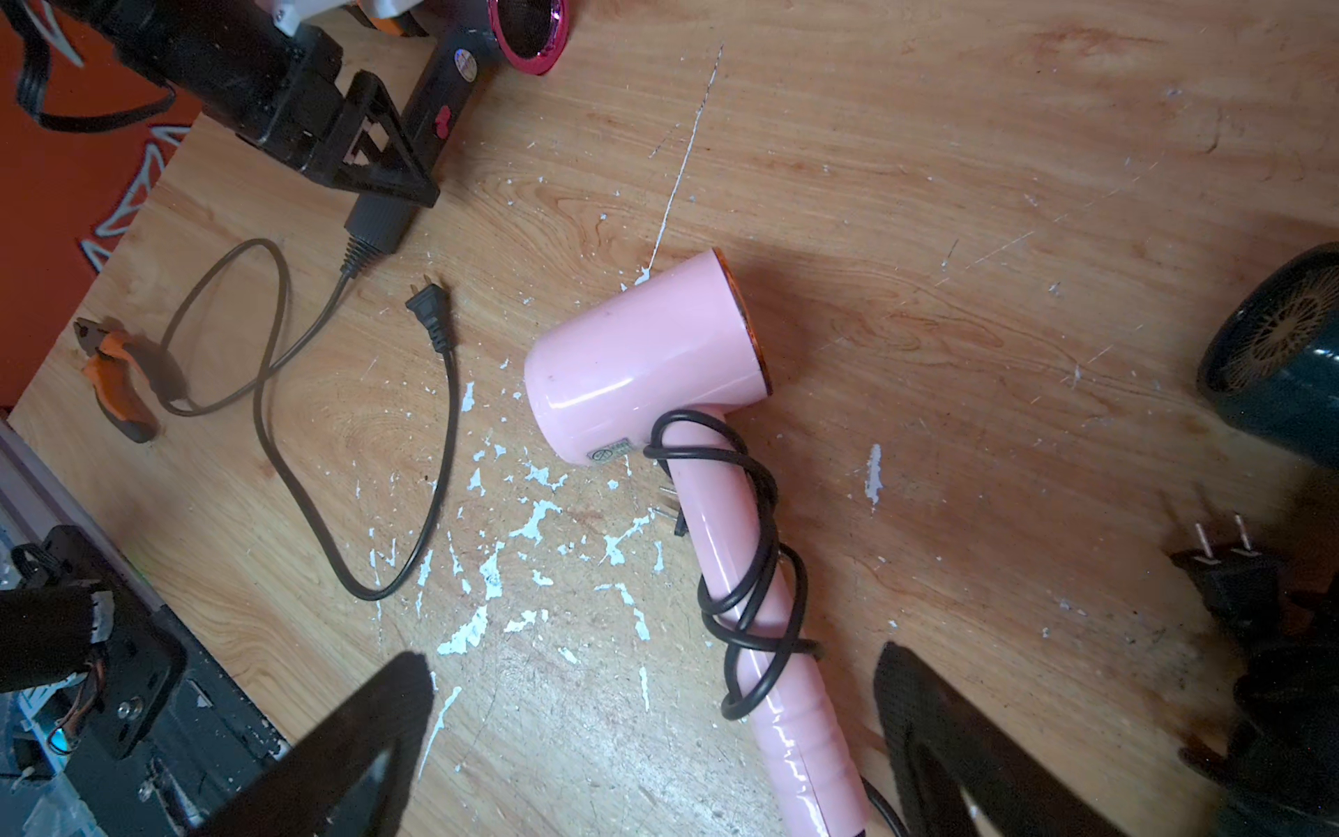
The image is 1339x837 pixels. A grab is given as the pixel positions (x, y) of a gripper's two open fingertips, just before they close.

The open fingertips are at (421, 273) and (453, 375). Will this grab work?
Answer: No

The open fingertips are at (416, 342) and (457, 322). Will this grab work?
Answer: Yes

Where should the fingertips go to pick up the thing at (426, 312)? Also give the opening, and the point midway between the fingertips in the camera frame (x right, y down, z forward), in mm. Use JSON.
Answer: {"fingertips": [[395, 336], [471, 309]], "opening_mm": 65, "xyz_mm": [-161, -57, 339]}

